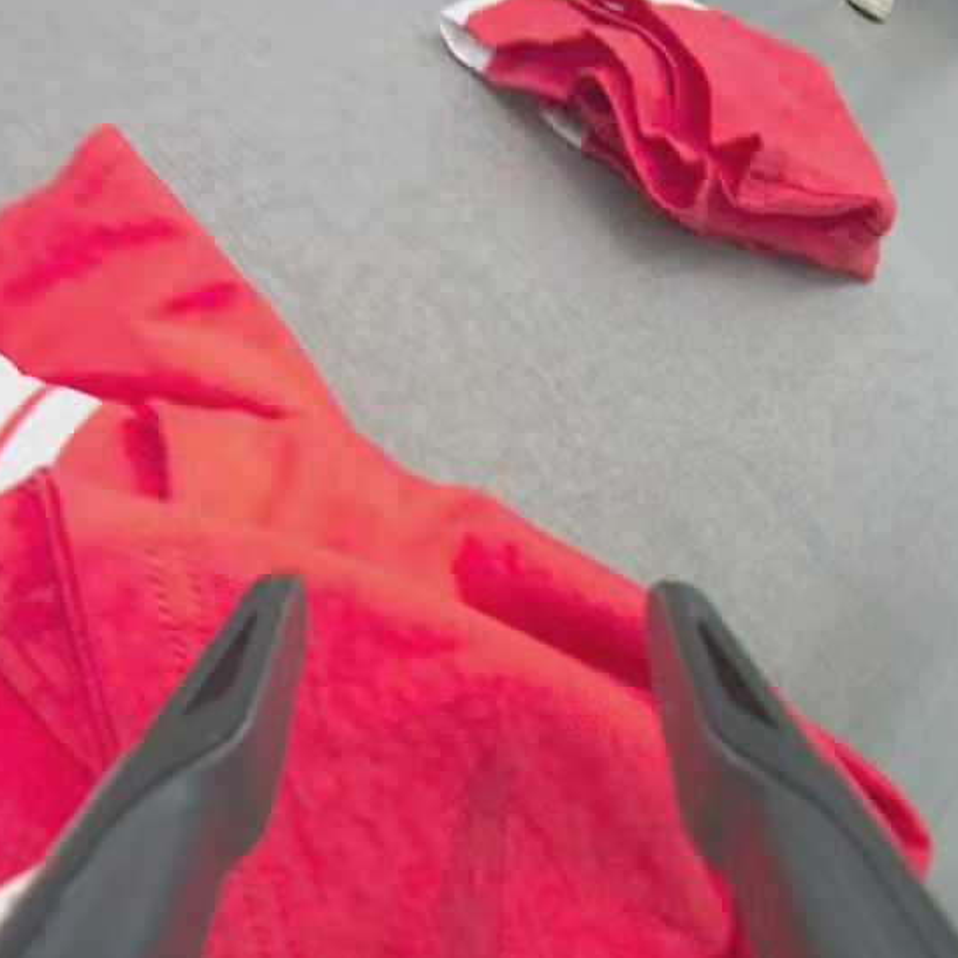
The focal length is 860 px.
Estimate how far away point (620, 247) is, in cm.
32.2
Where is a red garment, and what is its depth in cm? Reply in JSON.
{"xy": [710, 110], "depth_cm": 30.5}
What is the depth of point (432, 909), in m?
0.15
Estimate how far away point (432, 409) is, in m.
0.24
